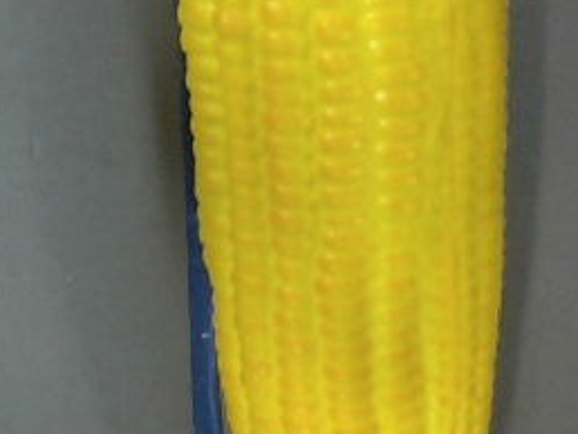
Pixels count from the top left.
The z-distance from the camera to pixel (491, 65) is 15.9 centimetres.
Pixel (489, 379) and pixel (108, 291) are 7.4 centimetres apart.
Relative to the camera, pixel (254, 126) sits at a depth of 15.4 centimetres.
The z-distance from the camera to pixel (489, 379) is 18.5 centimetres.
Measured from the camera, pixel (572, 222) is 21.4 centimetres away.
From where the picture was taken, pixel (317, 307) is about 16.3 centimetres away.
